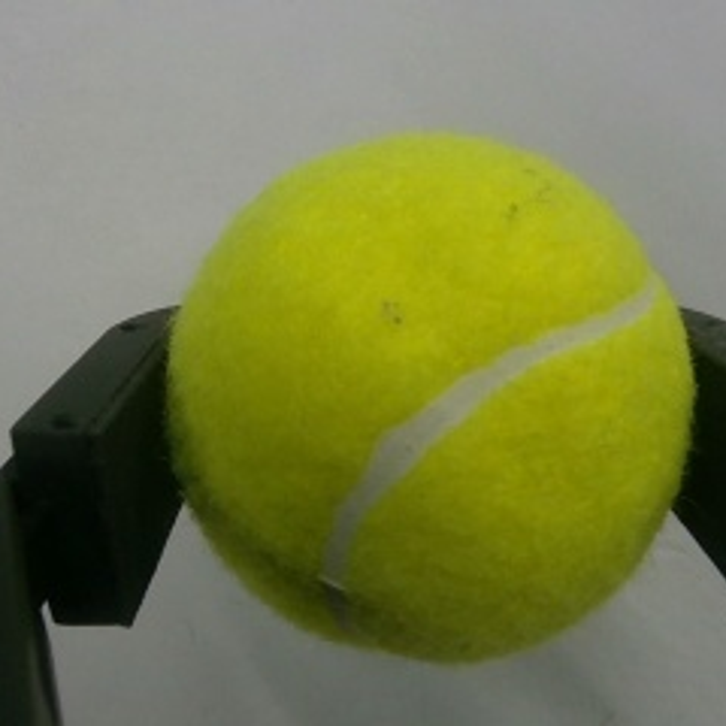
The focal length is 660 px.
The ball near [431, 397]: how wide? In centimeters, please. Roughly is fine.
About 6 cm across.
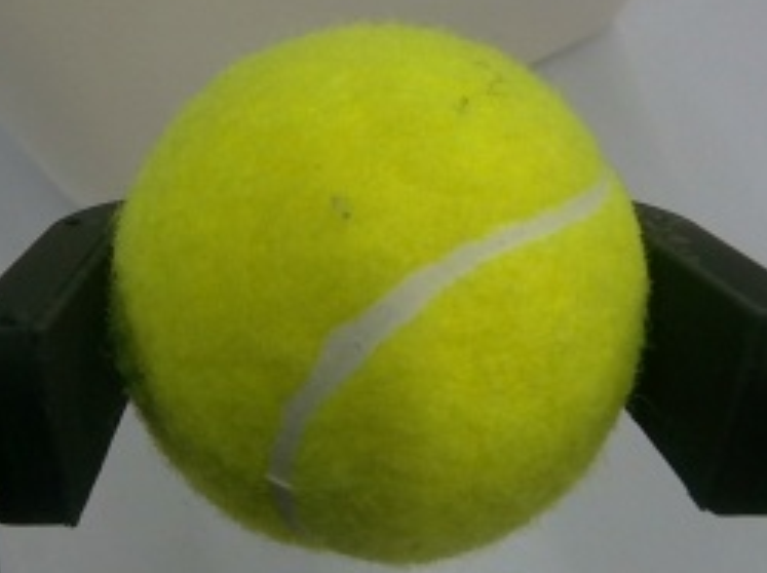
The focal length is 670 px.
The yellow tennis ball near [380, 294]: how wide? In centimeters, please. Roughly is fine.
About 6 cm across.
